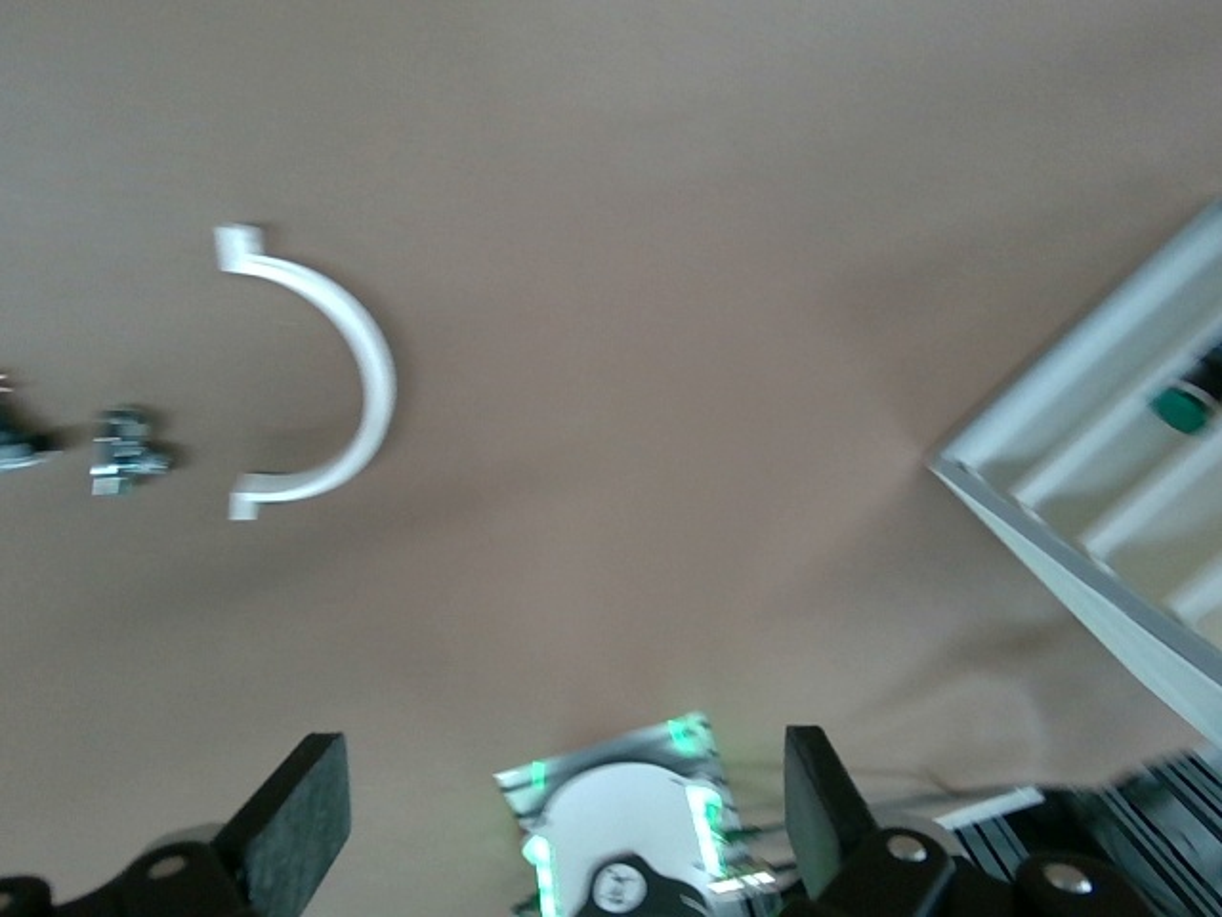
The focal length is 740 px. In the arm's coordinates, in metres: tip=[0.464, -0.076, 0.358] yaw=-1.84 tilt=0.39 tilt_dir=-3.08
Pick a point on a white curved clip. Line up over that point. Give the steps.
White curved clip: pixel (239, 243)
Going straight down, the gripper lands at: (523, 320)
Gap right in the image ~ -0.163 m
Gap up in the image ~ 0.059 m
Image right, in the arm's axes = (cos(yaw), sin(yaw)) = (cos(-1.84), sin(-1.84)) = (-0.266, -0.964)
Image up, in the arm's axes = (-sin(yaw), cos(yaw)) = (0.964, -0.266)
Move = gap right * image right + gap up * image up = -0.163 * (-0.266, -0.964) + 0.059 * (0.964, -0.266) = (0.100, 0.141) m
Target = tip + move = (0.464, -0.076) + (0.100, 0.141) = (0.564, 0.065) m
Distance to move = sqrt(0.100**2 + 0.141**2) = 0.173 m
Lined up to begin with (within 0.02 m)? 0.173 >= 0.02, so no
